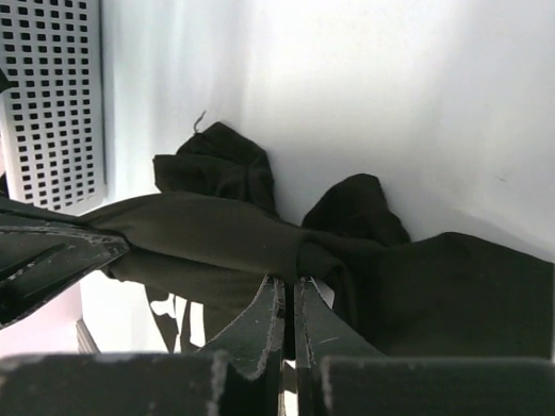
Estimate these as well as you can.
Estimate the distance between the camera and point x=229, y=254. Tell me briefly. Somewhere near 17.8 cm.
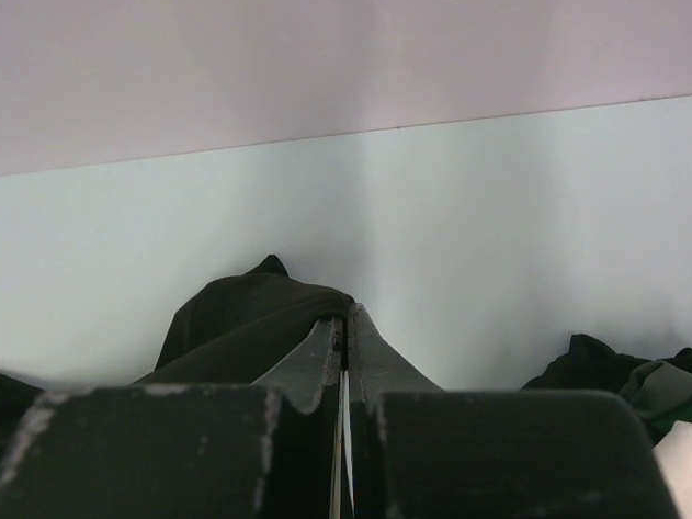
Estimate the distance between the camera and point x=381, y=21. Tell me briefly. Somewhere near 22.6 cm.
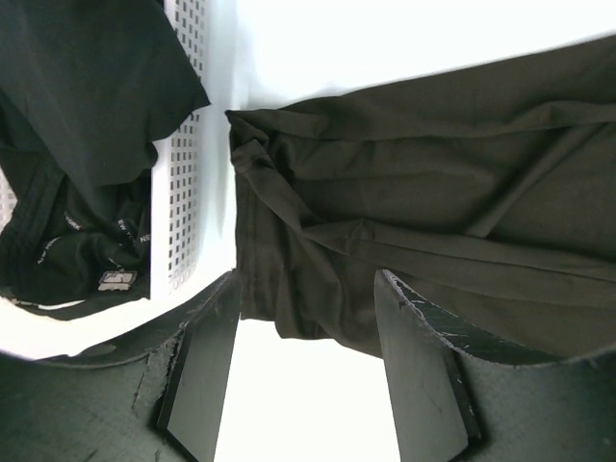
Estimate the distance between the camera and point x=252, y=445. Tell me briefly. Somewhere near 39.4 cm.
